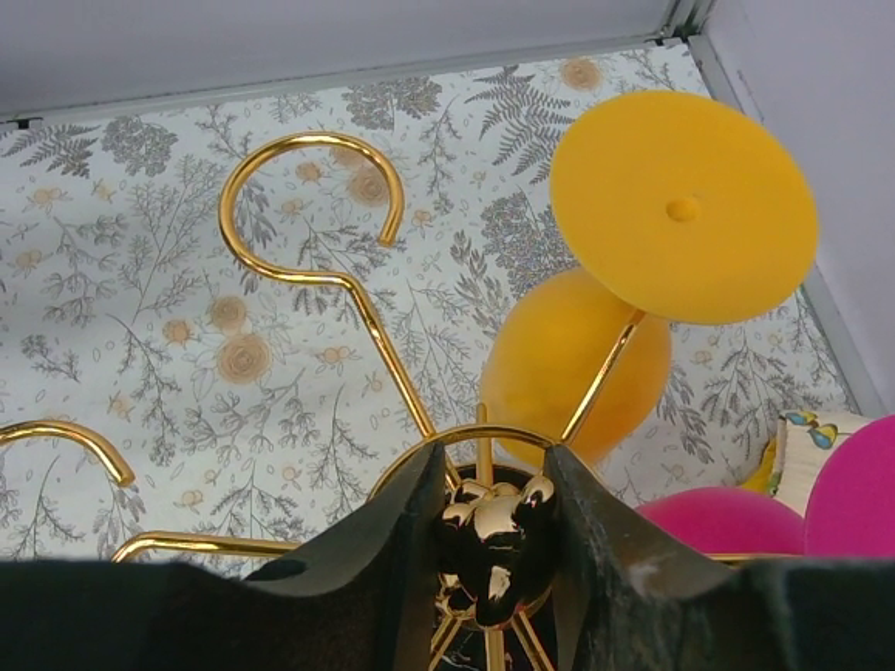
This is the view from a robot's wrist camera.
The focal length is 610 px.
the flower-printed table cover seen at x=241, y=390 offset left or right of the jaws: 19.2 centimeters left
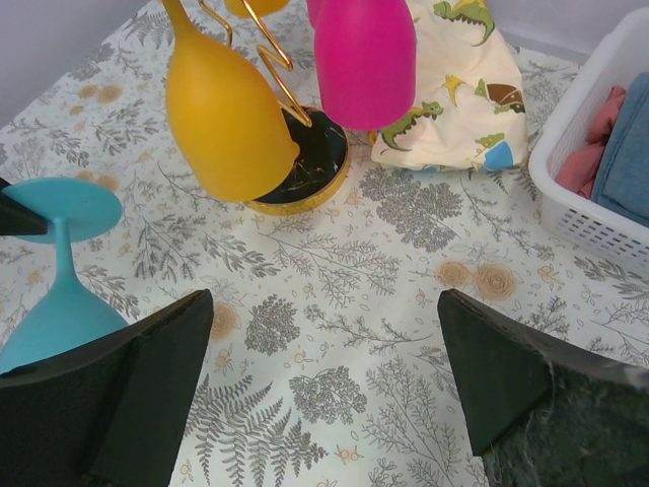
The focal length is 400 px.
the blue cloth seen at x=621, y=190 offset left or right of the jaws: 27.9 centimeters right
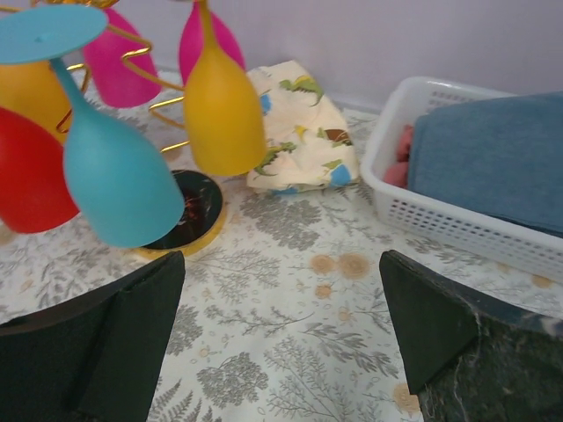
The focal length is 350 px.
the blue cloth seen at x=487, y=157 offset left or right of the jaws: 27.3 centimeters right
